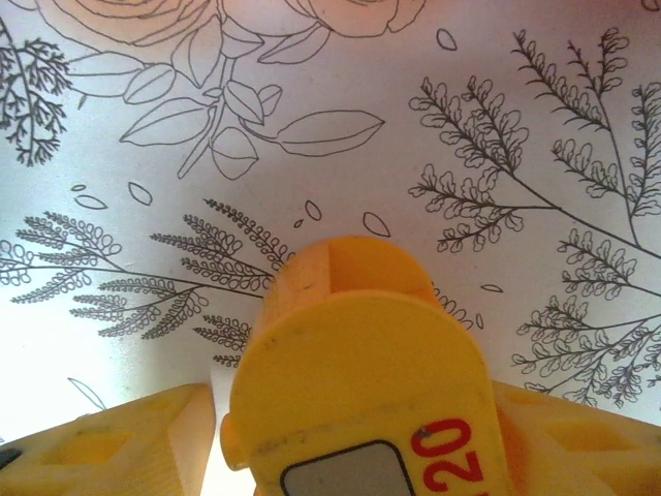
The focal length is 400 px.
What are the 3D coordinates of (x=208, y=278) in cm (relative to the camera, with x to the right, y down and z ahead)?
(-2.7, 0.7, 8.5)

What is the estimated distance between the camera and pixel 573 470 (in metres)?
0.056

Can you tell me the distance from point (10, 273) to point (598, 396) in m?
0.135

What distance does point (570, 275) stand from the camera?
0.087m

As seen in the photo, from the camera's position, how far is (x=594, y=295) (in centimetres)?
8.9

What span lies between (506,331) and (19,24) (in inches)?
4.47

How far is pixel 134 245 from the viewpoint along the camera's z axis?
83 mm

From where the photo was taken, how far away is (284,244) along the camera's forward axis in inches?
3.30

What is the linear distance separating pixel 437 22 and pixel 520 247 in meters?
0.048

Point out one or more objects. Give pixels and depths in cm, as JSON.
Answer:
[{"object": "yellow brick", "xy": [351, 351], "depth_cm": 5.6}]

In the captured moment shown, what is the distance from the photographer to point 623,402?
0.096m

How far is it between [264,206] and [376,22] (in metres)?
0.040

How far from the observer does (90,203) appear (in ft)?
0.264

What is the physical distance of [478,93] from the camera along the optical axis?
0.252 feet

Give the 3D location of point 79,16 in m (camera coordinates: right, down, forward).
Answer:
(-0.046, -0.042, 0.072)
